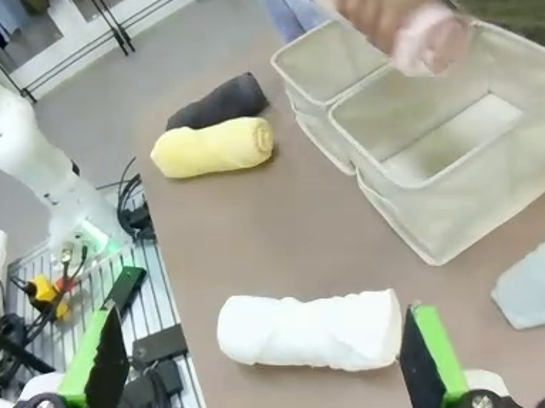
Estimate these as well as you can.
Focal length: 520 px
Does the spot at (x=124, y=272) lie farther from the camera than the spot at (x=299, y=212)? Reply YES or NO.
YES.
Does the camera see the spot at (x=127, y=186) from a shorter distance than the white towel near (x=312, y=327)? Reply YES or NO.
NO.
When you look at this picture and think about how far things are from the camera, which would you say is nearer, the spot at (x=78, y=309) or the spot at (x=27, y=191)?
The spot at (x=78, y=309) is nearer the lens.
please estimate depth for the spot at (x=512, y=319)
It's 52.0 cm away.
